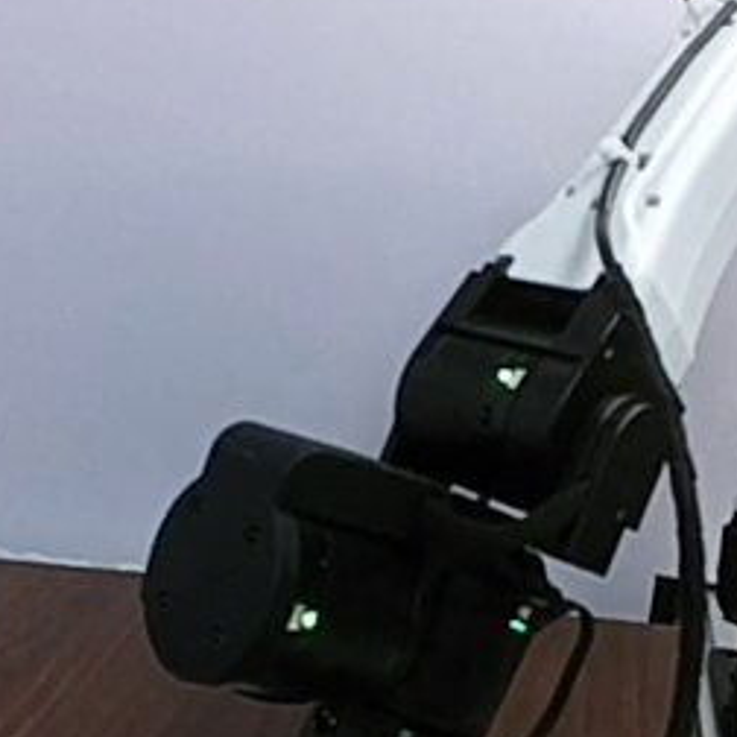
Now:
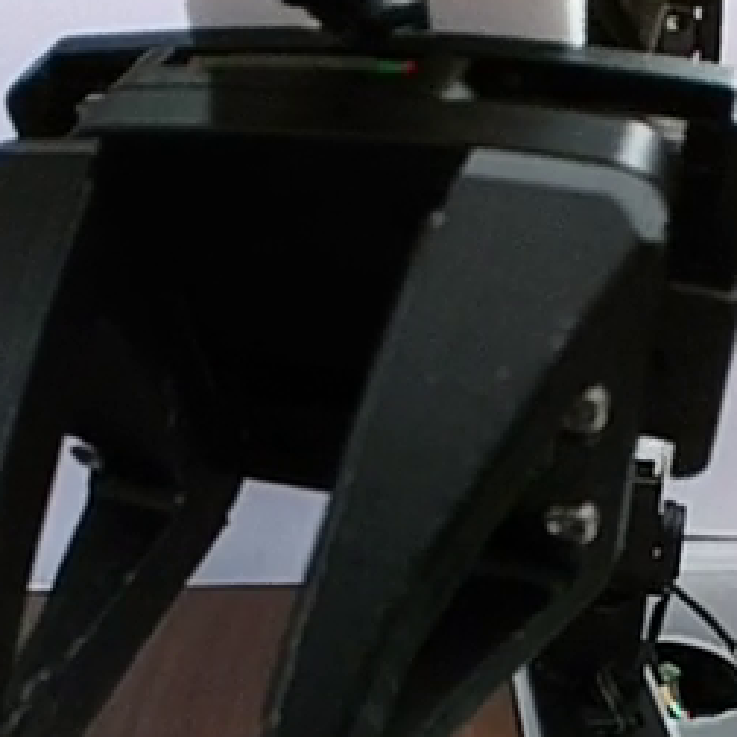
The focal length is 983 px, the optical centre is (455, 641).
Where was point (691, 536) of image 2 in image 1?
out of view
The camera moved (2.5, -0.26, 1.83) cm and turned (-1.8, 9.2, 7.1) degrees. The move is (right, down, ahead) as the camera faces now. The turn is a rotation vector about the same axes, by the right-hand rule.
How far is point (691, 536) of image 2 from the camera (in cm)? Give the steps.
In image 1: out of view, so can't triangulate
Estimated depth ≈ 79.4 cm
